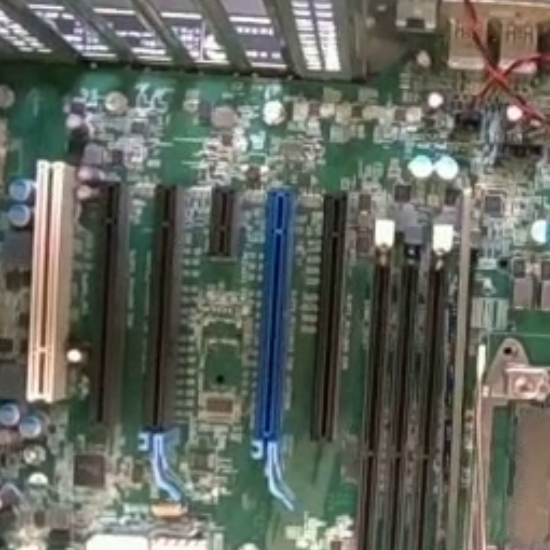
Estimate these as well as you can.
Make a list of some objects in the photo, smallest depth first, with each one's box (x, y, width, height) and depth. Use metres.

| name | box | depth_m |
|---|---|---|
| black memory slot | [207, 188, 30, 71] | 0.304 |
| black memory slot | [91, 181, 38, 246] | 0.305 |
| black memory slot | [142, 185, 39, 246] | 0.306 |
| black memory slot | [311, 194, 36, 248] | 0.308 |
| blue expansion slot | [252, 190, 43, 319] | 0.309 |

